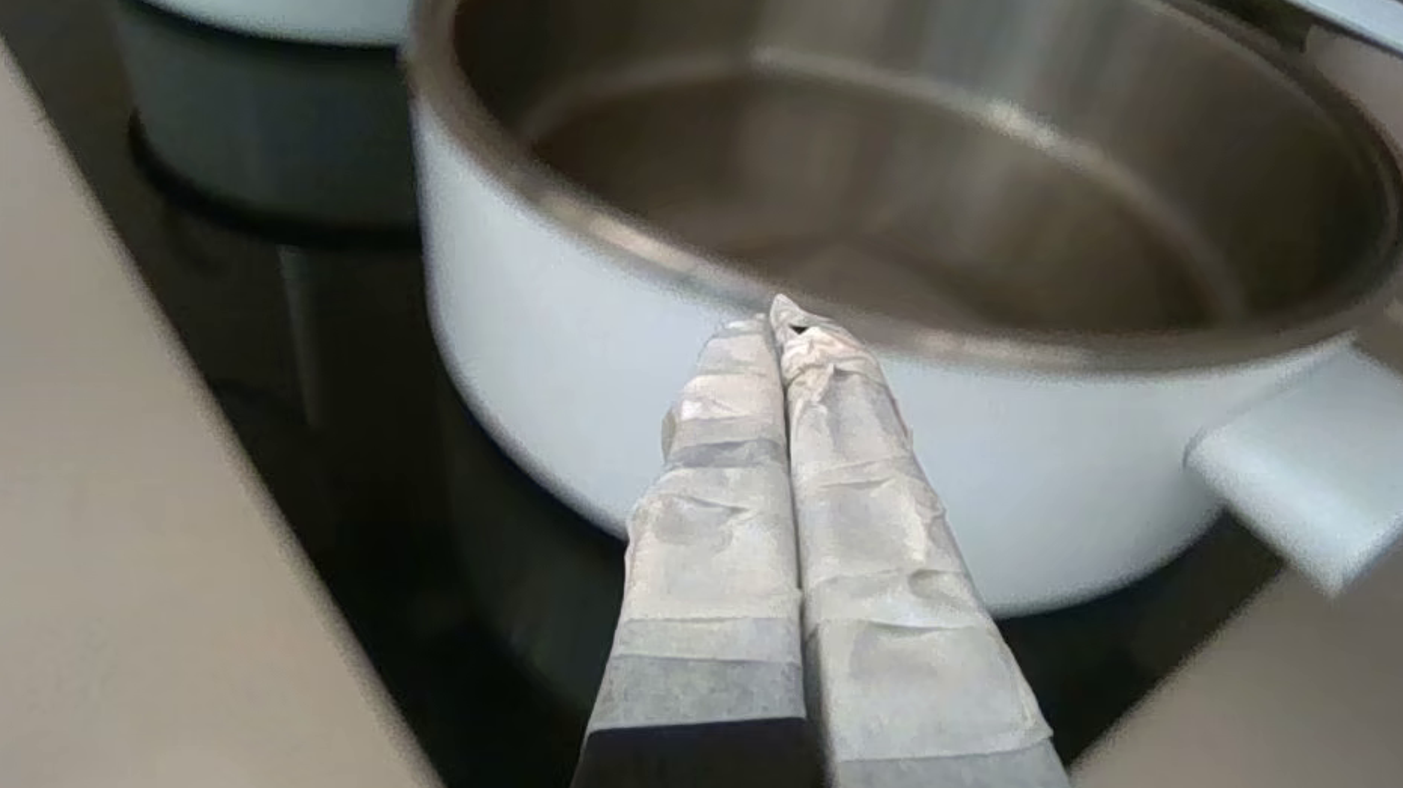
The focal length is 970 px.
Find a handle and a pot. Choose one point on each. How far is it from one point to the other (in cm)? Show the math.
Handle: at (1349, 454), depth ≈ 23.9 cm
Pot: at (853, 107), depth ≈ 47.1 cm
Gap across the image ≈ 17.7 cm
Depth gap = 47.1 − 23.9 = 23.2 cm
Total distance = √(gap across the image² + depth gap²) = √(17.7² + 23.2²) = 29.2 cm
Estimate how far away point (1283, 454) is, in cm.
24.2
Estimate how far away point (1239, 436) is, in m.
0.25
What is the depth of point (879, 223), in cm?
45.1
